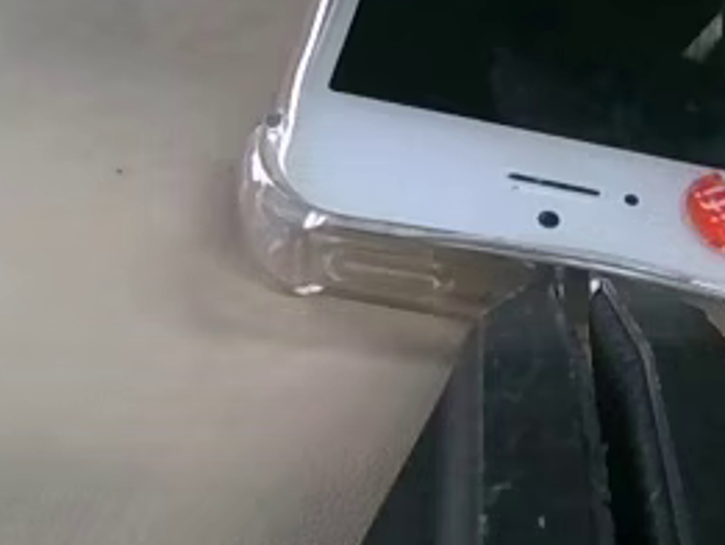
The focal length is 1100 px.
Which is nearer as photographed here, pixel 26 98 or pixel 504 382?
pixel 504 382

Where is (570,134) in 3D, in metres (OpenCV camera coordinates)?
(0.022, -0.014, 0.113)

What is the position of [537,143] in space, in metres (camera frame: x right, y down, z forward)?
(0.018, -0.013, 0.112)

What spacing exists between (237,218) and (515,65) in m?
0.034

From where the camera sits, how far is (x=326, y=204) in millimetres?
104

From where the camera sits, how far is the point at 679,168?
4.37 inches

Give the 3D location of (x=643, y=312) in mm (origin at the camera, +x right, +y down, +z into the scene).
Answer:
(25, 4, 94)

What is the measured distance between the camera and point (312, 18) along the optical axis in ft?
0.418

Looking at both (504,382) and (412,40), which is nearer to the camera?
(504,382)

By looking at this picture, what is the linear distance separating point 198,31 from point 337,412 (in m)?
0.053

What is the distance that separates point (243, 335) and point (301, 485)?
0.056ft

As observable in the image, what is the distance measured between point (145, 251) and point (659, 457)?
0.203 ft

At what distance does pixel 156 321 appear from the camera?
4.22 inches

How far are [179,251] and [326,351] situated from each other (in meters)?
0.019

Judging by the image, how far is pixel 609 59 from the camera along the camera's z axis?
119 millimetres

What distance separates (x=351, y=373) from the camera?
104mm

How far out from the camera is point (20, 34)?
0.427 feet

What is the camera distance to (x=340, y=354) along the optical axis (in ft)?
0.346

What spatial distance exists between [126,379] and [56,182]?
0.085 feet

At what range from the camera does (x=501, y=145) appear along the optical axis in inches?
4.41
